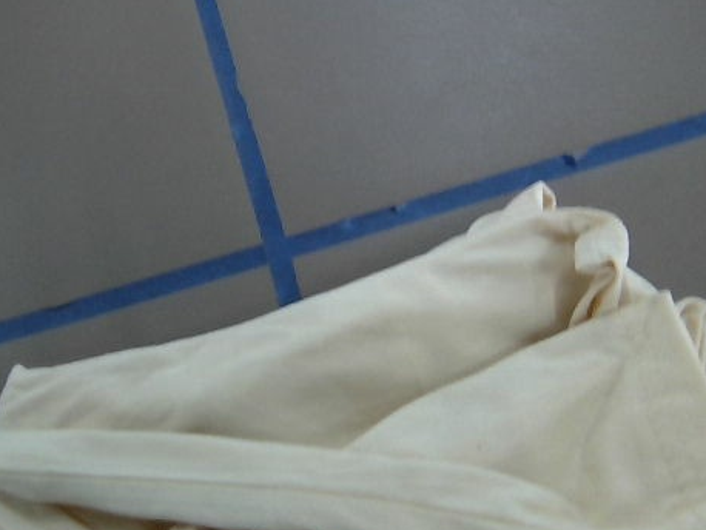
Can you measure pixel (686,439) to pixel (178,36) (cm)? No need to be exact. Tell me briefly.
Roughly 28 cm in a straight line.
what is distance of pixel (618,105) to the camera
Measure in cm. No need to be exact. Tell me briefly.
It's roughly 31 cm from the lens.
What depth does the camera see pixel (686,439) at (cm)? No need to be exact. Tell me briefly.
That's 26 cm.
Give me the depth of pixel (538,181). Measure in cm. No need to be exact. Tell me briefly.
30 cm from the camera.
